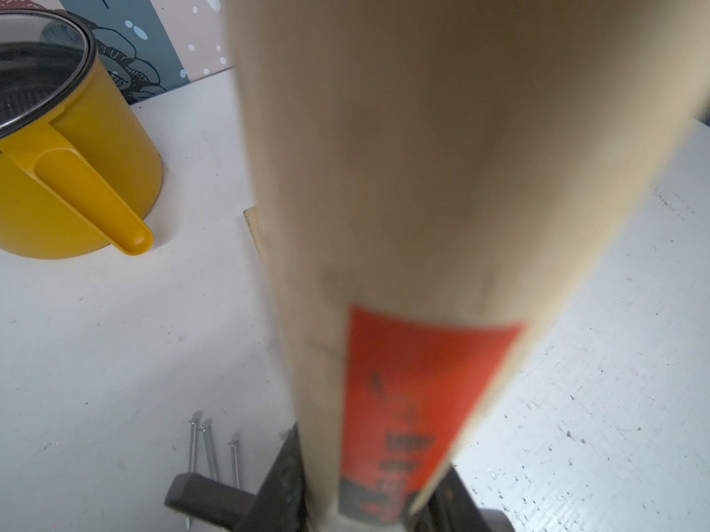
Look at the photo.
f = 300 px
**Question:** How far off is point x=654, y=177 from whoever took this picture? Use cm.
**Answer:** 32.3 centimeters.

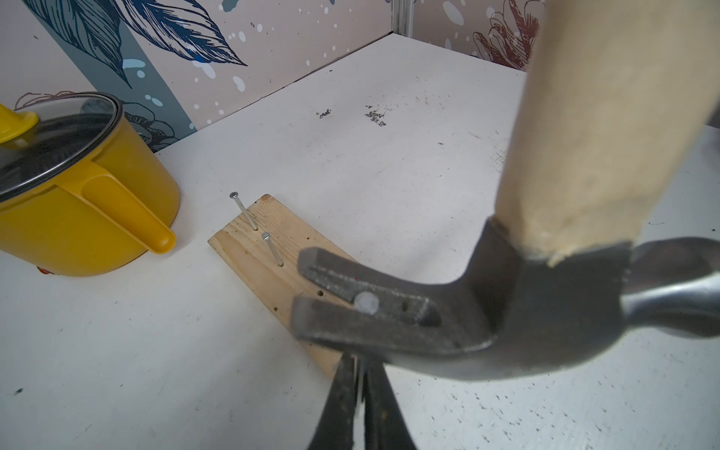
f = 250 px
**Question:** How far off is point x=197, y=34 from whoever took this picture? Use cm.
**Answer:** 42.8 centimeters.

